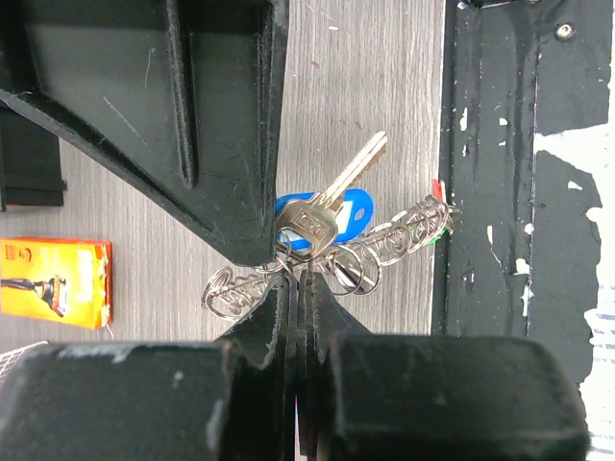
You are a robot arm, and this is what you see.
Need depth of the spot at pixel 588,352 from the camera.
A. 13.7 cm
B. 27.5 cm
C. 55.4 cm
B. 27.5 cm
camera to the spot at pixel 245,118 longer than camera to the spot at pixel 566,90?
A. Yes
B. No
B. No
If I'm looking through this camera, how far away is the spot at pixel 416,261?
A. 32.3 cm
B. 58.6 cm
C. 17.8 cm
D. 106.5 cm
A. 32.3 cm
